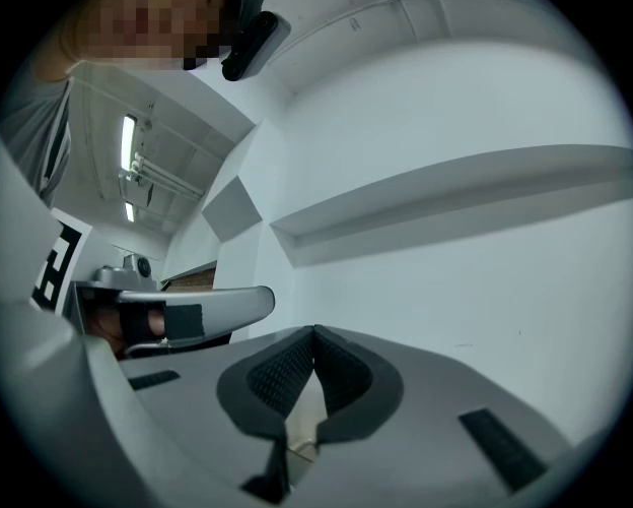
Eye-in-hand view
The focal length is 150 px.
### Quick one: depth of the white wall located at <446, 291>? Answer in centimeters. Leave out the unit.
32.0

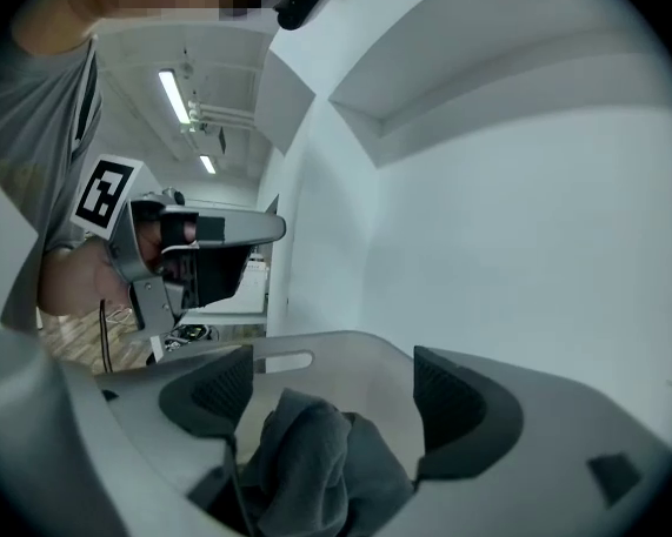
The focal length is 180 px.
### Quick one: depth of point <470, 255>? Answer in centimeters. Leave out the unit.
22.3

